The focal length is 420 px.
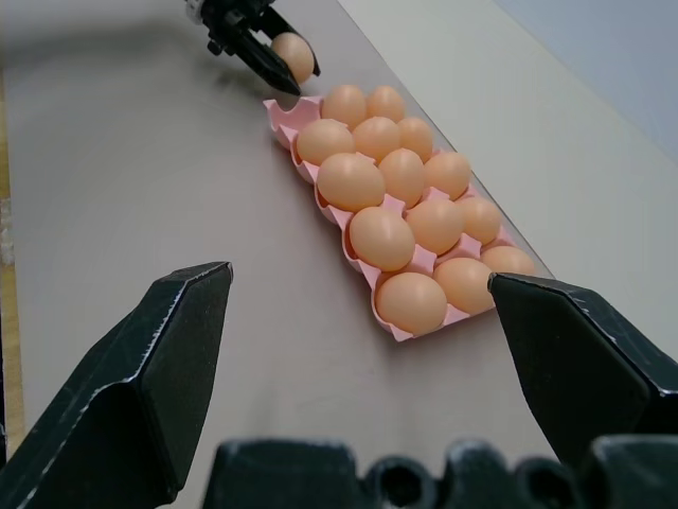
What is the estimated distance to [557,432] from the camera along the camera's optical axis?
0.249 ft

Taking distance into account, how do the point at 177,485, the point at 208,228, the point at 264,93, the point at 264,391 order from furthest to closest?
the point at 264,93, the point at 208,228, the point at 264,391, the point at 177,485

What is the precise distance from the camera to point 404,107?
0.390m

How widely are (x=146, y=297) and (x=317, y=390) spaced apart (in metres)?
0.177

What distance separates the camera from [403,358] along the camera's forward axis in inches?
10.40

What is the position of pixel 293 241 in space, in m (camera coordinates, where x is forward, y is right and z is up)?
(0.300, -0.028, 0.009)

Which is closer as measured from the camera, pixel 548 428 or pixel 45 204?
pixel 548 428

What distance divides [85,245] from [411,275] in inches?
7.77

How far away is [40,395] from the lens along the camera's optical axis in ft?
0.635

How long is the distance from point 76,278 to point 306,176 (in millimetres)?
170

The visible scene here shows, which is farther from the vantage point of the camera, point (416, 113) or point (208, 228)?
point (416, 113)

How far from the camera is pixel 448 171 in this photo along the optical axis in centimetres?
33.8

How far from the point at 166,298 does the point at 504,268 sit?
271 millimetres

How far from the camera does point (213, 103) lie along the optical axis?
1.214 ft

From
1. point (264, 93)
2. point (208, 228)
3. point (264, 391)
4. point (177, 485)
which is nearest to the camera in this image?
point (177, 485)

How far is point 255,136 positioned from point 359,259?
160 mm

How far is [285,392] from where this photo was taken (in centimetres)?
22.7

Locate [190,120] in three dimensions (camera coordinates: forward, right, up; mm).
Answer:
(346, -118, 111)

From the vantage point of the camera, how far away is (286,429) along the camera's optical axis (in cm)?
21.5

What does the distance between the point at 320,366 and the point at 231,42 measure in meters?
0.279

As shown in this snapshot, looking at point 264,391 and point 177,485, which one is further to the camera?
point 264,391

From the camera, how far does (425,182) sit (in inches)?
13.17

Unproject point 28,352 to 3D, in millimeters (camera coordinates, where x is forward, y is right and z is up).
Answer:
(202, -149, -48)
